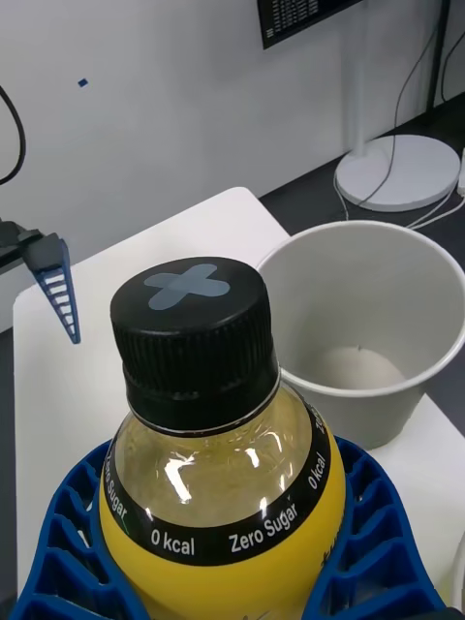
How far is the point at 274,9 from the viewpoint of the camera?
1.14 m

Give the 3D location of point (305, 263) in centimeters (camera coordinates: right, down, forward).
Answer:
(9.1, -5.8, 45.2)

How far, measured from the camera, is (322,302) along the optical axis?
0.50 m

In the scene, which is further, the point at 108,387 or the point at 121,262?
the point at 121,262

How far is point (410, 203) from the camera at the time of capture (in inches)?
67.15

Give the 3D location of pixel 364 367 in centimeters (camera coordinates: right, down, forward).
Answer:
(19.9, 8.0, 55.7)

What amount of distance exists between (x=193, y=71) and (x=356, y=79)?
800 millimetres

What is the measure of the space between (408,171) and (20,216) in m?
1.77

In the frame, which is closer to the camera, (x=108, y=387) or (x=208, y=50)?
(x=108, y=387)

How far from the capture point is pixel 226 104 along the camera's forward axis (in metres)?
1.62

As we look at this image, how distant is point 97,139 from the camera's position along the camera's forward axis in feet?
4.91

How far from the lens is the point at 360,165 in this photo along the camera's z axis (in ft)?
6.40

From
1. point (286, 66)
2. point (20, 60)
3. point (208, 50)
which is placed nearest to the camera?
point (20, 60)

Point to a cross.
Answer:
[188,283]

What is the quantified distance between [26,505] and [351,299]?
21.80 inches

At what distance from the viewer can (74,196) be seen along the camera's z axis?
1606 mm

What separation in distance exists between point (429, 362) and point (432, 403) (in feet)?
0.32

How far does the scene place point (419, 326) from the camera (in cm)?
44.2
